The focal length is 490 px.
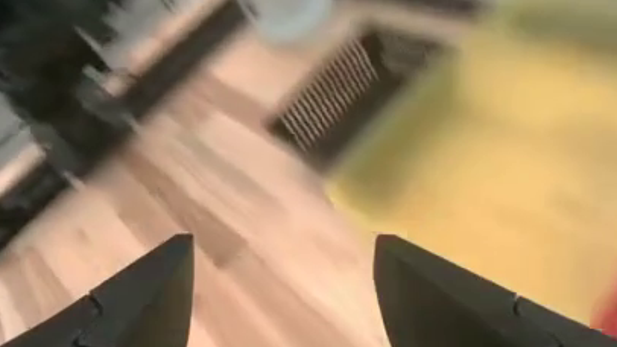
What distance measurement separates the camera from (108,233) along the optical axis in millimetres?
544

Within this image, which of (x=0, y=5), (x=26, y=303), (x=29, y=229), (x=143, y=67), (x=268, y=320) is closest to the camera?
(x=268, y=320)

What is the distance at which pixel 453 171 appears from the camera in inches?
16.99

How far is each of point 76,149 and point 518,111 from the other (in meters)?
0.504

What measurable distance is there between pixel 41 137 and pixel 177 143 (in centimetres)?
18.5

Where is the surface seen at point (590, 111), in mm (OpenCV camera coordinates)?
(218, -48, 418)

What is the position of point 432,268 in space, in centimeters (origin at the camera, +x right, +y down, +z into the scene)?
(2.1, 1.7, 9.1)

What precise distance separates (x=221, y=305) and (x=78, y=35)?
31.0cm

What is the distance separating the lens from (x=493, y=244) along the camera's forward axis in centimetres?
38.3

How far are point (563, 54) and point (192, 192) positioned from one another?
373 mm

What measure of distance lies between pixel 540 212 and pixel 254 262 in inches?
9.12

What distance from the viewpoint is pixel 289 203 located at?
476 millimetres

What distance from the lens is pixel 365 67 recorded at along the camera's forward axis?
52.0 centimetres

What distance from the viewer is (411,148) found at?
0.441 metres

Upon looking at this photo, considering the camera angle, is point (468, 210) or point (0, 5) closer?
point (468, 210)

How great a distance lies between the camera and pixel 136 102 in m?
0.657

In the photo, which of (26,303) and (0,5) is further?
(26,303)

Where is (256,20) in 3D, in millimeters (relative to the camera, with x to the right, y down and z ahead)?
(-71, -202, 649)

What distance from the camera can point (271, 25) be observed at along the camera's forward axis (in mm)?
640

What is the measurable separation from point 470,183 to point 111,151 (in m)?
0.453

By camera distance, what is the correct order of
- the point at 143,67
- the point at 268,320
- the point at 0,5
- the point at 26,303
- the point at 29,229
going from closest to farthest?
the point at 268,320, the point at 0,5, the point at 26,303, the point at 29,229, the point at 143,67

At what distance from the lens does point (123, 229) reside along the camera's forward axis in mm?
540
